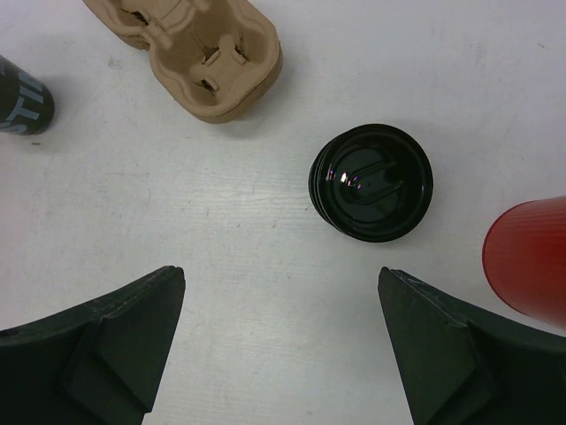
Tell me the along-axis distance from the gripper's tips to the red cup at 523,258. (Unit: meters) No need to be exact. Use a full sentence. Along the tool axis, the red cup at 523,258 sits beyond the tool tip by 0.06 meters.
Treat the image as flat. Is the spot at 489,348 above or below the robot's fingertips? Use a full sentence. The spot at 489,348 appears below the robot's fingertips in the image.
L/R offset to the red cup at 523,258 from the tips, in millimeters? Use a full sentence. The side-to-side move that centers the gripper on the red cup at 523,258 is 186 millimeters to the right.
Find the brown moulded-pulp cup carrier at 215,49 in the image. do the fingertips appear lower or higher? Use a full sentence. In the image, the fingertips appear lower than the brown moulded-pulp cup carrier at 215,49.
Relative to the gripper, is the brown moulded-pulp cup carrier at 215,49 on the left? Yep
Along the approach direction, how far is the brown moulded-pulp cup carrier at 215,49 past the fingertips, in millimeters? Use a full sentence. The brown moulded-pulp cup carrier at 215,49 lies ahead of the gripper tips, along the gripper axis, by 264 millimeters.
